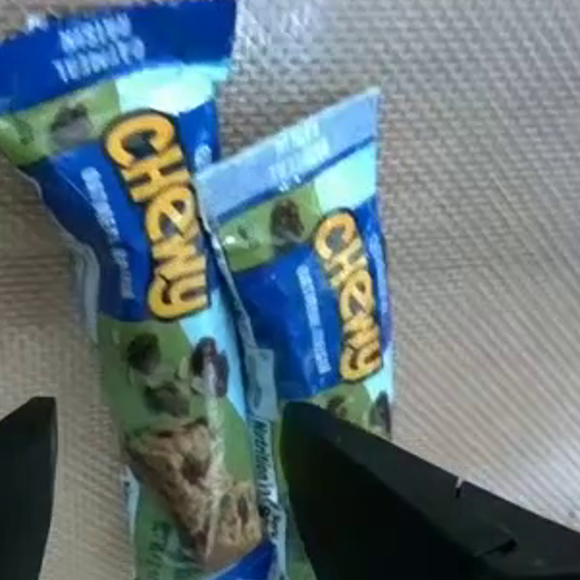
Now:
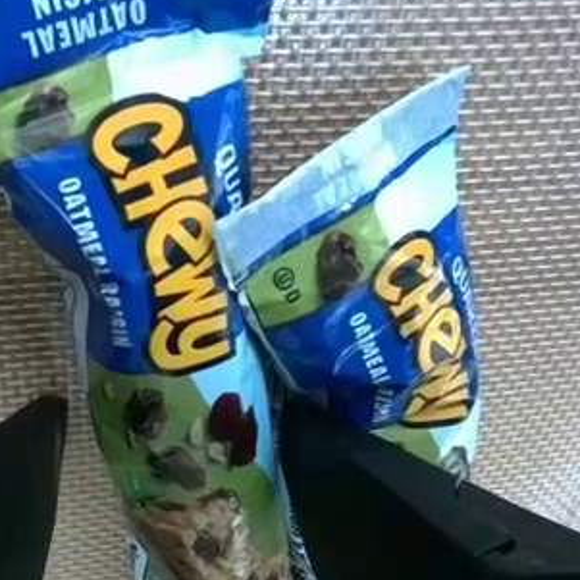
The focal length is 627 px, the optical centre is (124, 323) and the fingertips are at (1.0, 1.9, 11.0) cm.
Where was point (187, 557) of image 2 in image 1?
[175, 479]
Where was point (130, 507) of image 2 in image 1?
[127, 440]
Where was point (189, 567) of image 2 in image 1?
[177, 488]
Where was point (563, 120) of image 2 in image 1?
[457, 133]
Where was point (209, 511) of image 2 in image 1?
[192, 437]
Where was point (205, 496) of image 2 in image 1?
[189, 423]
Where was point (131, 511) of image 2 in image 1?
[128, 443]
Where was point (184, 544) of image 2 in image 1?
[172, 467]
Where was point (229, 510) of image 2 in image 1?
[208, 435]
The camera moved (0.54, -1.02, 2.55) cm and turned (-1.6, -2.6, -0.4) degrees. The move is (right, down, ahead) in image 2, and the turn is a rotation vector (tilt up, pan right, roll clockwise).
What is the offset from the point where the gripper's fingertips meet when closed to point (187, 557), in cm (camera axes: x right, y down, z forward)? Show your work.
In image 1: (175, 479)
Lens distortion: small
Corrected for the turn = (175, 479) rotated by (1.6, 2.6, 0.4) degrees = (202, 462)
Disparity in y = 462 − 557 = -95 px
Pixels from centre = 462 − 323 = 139 px
Depth = (focal length × move down − pixels from centre × move ahead) / disparity = (627 × (-1.02) − 139 × 2.55) / (-95) = (-639.54 − 354.45) / (-95) = -993.99 / (-95) = 10.5 cm
Right of the camera = (x − centre x) × depth / focal length = (187 − 124) × 10.5 / 627 = 1.1 cm
Down from the camera = (y − centre y) × depth / focal length = (557 − 323) × 10.5 / 627 = 3.9 cm
Offset = (right, down, depth) − fingertips = (1.1, 3.9, 10.5) − (1.0, 1.9, 11.0) = (0.1, 2.0, -0.5) cm
Between the fingers? maybe
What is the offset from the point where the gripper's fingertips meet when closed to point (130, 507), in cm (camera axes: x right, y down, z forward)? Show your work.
In image 1: (127, 440)
Lens distortion: small
Corrected for the turn = (127, 440) rotated by (1.6, 2.6, 0.4) degrees = (155, 422)
Disparity in y = 422 − 507 = -85 px
Pixels from centre = 422 − 323 = 99 px
Depth = (focal length × move down − pixels from centre × move ahead) / disparity = (627 × (-1.02) − 99 × 2.55) / (-85) = (-639.54 − 252.45) / (-85) = -891.99 / (-85) = 10.5 cm
Right of the camera = (x − centre x) × depth / focal length = (130 − 124) × 10.5 / 627 = 0.1 cm
Down from the camera = (y − centre y) × depth / focal length = (507 − 323) × 10.5 / 627 = 3.1 cm
Offset = (right, down, depth) − fingertips = (0.1, 3.1, 10.5) − (1.0, 1.9, 11.0) = (-0.9, 1.2, -0.5) cm
Between the fingers? yes
